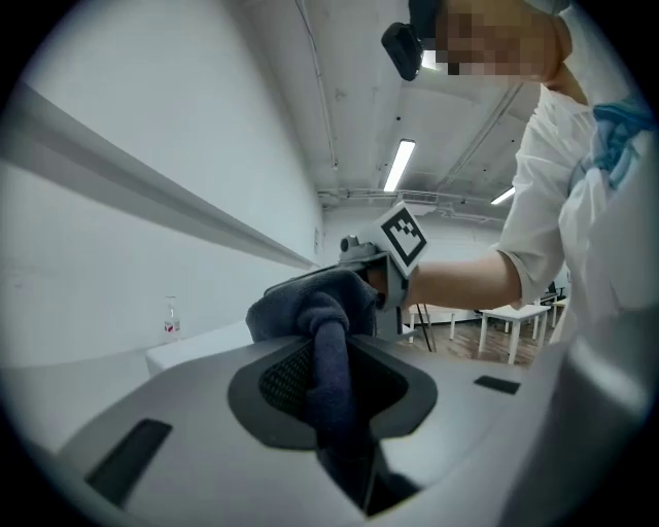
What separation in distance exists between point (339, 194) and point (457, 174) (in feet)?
8.578

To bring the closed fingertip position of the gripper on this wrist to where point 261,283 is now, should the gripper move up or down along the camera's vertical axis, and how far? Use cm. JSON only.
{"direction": "down", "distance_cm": 15.9}

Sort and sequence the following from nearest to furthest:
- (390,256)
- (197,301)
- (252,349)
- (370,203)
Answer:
(252,349) → (390,256) → (197,301) → (370,203)

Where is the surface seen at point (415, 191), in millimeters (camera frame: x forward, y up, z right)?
(3002, 1560, 1912)

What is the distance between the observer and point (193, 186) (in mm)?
547

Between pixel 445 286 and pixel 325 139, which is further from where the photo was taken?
pixel 325 139

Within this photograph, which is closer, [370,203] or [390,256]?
[390,256]

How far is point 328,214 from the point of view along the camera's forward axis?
13.342ft

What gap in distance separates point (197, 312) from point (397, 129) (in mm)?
3075

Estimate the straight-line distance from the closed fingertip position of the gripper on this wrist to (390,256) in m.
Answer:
0.096

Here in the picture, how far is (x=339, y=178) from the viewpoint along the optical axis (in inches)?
116.66

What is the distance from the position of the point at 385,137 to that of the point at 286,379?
2886 mm

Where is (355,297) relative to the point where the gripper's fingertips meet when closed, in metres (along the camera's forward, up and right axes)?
(0.006, 0.026, 0.013)

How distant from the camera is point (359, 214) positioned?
4.002 meters

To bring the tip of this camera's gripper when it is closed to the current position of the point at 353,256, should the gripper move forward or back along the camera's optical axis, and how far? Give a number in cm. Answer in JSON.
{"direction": "forward", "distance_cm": 8.4}

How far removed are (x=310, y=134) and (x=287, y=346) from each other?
2631 millimetres

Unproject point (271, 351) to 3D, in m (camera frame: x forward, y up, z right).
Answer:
(0.079, -0.051, -0.033)

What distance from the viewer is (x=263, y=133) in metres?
1.070

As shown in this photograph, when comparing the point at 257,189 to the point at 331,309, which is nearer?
the point at 331,309

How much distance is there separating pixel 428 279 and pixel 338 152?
280.4cm

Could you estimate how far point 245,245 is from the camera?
4.064ft

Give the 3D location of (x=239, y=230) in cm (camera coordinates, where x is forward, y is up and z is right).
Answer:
(112.7, 25.9, -71.3)

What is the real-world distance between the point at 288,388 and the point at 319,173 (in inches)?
125.75

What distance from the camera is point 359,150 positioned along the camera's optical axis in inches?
88.63

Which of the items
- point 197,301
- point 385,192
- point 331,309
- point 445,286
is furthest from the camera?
point 385,192

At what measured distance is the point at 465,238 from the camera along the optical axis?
11.404 feet

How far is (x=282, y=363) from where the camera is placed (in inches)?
2.83
